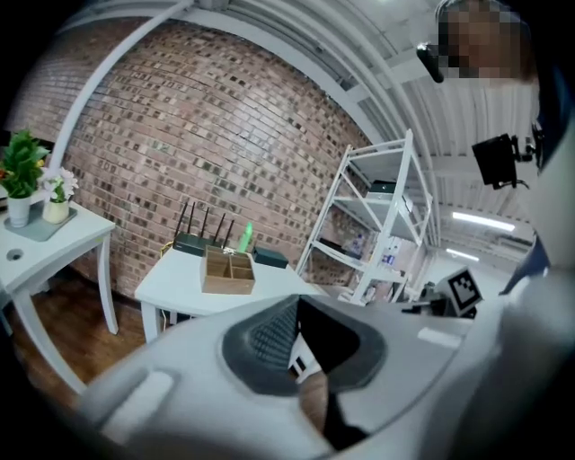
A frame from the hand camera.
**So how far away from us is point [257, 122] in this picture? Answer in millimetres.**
776 mm

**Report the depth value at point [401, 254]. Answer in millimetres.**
2528 mm

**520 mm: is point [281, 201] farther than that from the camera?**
yes

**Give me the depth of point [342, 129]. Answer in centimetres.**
108.0 cm

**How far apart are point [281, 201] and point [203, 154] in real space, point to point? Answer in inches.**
24.4 in

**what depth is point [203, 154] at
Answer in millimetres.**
688 mm

